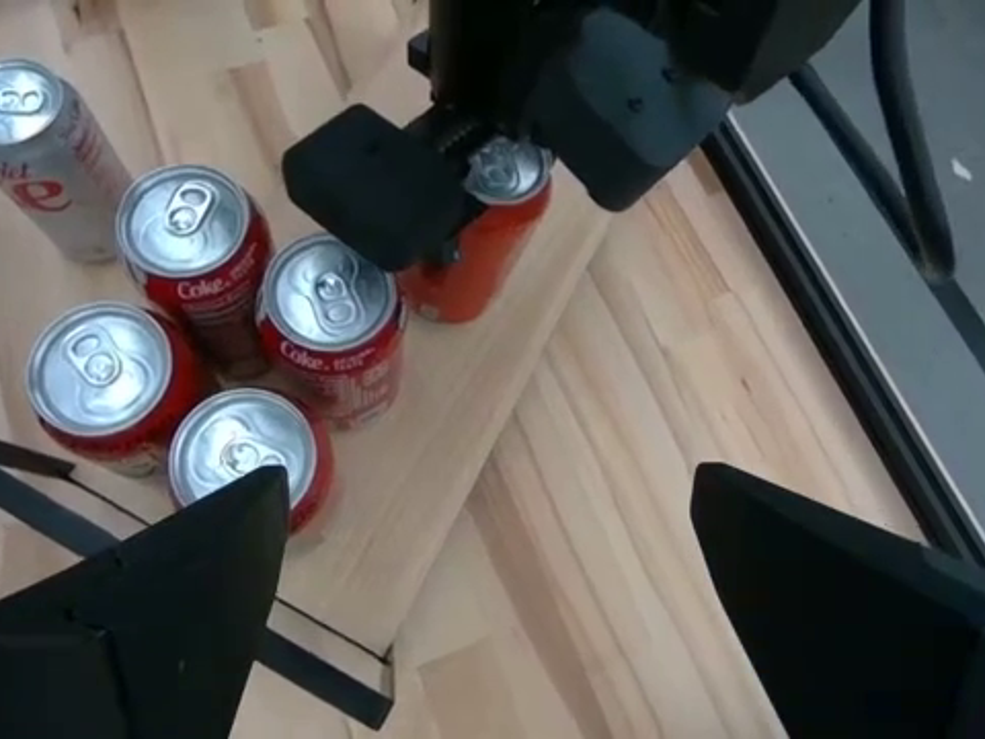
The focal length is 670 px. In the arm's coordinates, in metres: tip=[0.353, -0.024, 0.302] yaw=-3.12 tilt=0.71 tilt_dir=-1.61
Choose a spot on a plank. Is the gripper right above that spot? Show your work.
Plank: at (507, 343)
Where the gripper would land: (425, 582)
Gap right in the image ≈ 0.047 m
Gap up in the image ≈ 0.137 m
Image right, in the arm's axes = (cos(yaw), sin(yaw)) = (cos(-3.12), sin(-3.12)) = (-1.000, -0.022)
Image up, in the arm's axes = (-sin(yaw), cos(yaw)) = (0.022, -1.000)
Move = gap right * image right + gap up * image up = 0.047 * (-1.000, -0.022) + 0.137 * (0.022, -1.000) = (-0.044, -0.138) m
Target = tip + move = (0.353, -0.024) + (-0.044, -0.138) = (0.309, -0.162) m
Length of the move = sqrt((-0.044)^2 + (-0.138)^2) = 0.145 m
Lined up (within 0.02 m)? 0.145 >= 0.02, so no
